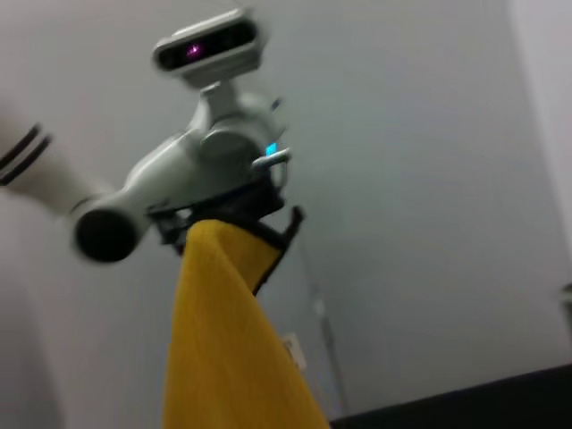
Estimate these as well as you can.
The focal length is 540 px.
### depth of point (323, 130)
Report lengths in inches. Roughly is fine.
about 32 inches

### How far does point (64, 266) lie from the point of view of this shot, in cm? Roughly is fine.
about 78 centimeters

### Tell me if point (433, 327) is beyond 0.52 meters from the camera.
yes

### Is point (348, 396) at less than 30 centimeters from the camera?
no

